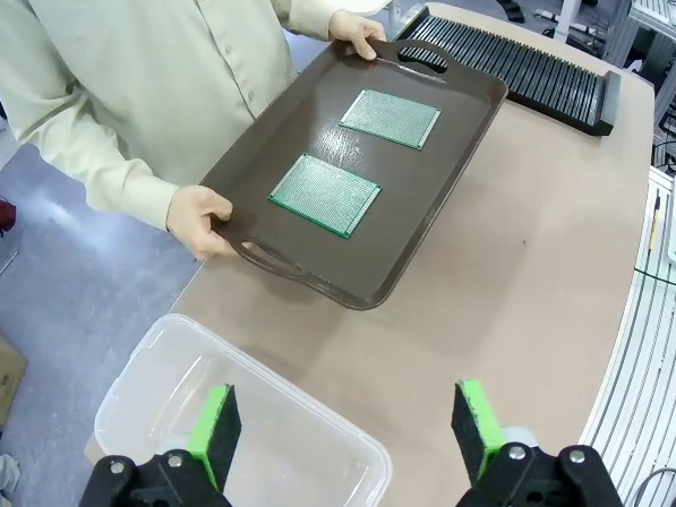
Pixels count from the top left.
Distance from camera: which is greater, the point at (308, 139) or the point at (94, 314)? The point at (94, 314)
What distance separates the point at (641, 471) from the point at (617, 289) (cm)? ~33.6 centimetres
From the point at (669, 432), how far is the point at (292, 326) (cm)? ~69.1 centimetres
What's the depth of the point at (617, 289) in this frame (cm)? ~50.6 centimetres
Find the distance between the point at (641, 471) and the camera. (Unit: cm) ~48.5 centimetres
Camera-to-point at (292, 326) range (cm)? ~54.4 centimetres
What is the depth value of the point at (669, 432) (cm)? ~50.2 centimetres
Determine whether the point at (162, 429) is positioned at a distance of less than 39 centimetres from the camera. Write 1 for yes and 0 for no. 0
